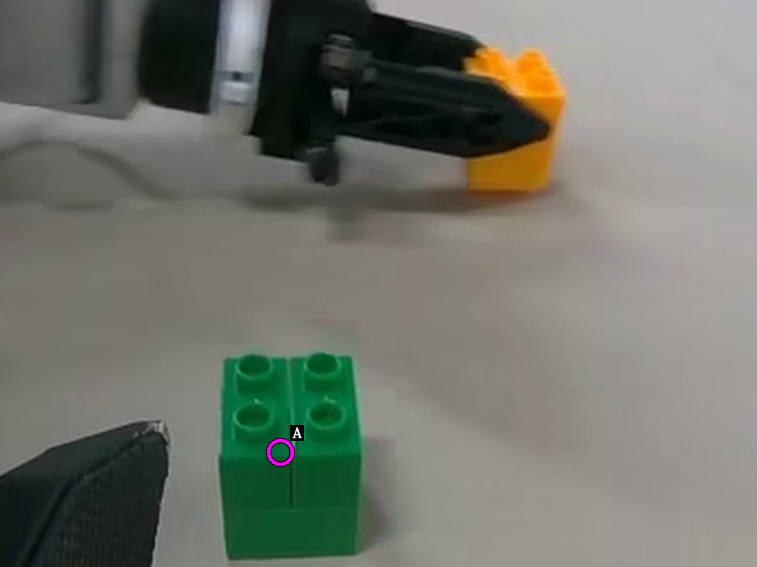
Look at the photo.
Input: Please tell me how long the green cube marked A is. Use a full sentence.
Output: The actual length of the green cube marked A is close to 50mm.
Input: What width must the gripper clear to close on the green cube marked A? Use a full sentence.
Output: Edge to edge, the green cube marked A spans 32mm.
